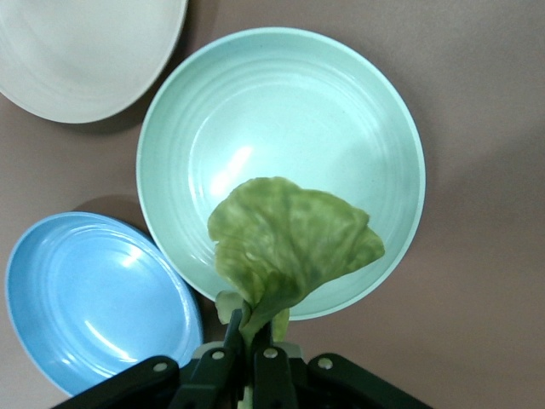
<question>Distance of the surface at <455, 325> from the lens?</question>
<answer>245 mm</answer>
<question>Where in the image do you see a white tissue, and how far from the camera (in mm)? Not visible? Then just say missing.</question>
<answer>missing</answer>
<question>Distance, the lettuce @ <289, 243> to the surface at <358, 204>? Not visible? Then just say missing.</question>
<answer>104 mm</answer>
